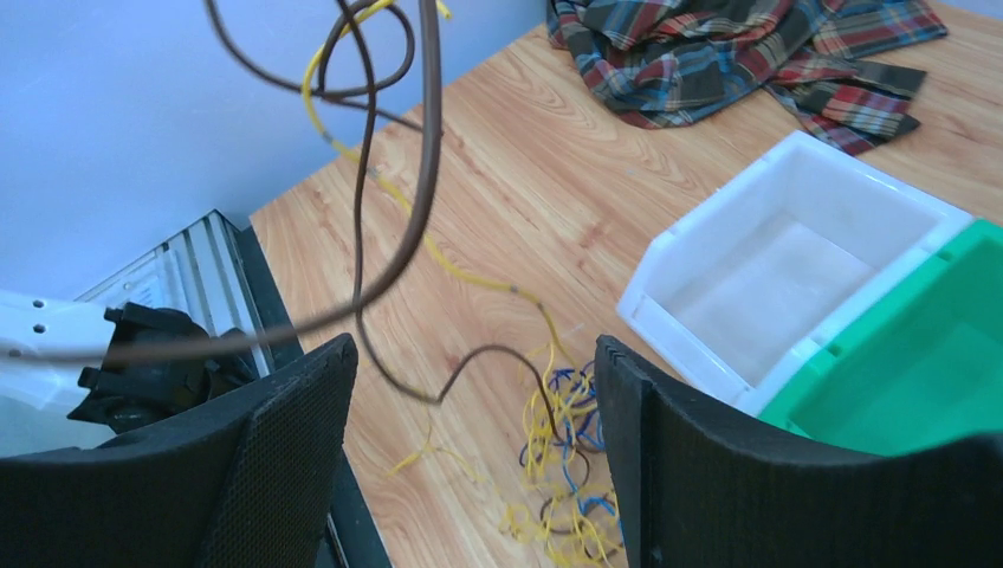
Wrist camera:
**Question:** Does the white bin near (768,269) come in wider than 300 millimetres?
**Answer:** no

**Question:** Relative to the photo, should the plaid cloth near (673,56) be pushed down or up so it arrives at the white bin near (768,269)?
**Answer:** down

